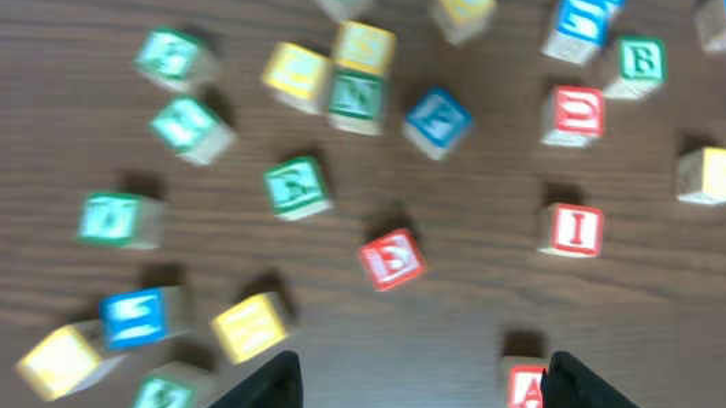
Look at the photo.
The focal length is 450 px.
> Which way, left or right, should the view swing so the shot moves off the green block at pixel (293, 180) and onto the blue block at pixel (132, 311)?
Left
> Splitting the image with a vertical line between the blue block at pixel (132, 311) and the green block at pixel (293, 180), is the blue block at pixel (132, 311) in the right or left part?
Left
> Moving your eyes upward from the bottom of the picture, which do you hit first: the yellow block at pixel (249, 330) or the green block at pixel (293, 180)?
The yellow block
